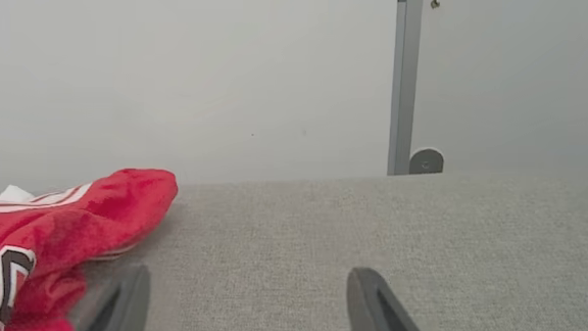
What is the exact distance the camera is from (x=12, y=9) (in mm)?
538

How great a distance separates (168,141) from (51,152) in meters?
0.151

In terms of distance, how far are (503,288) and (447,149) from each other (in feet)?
1.492

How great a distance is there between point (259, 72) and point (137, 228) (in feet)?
1.085

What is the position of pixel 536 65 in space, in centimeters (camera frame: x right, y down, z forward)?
(29.8, -12.2, 66.5)

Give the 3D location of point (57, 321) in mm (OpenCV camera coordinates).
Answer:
(-121, 80, 246)

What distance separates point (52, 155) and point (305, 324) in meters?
0.485

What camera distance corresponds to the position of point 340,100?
602 millimetres

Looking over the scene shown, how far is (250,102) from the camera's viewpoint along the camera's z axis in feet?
1.961

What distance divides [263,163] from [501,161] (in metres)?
0.327

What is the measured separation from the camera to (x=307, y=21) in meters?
0.564

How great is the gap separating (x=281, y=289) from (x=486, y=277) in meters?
0.111

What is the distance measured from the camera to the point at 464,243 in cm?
31.4

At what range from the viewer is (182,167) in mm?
628

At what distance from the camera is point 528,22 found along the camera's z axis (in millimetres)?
642

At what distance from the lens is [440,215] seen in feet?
1.130

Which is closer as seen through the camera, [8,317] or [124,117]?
[8,317]

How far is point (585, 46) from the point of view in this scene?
0.657 meters

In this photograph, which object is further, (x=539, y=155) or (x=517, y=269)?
(x=539, y=155)

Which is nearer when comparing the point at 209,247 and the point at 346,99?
the point at 209,247

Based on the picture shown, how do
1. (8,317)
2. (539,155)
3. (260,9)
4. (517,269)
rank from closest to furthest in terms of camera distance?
(8,317)
(517,269)
(260,9)
(539,155)

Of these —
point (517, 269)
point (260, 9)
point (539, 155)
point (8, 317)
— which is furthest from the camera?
point (539, 155)

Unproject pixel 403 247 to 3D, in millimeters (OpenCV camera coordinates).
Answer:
(65, 50, 310)
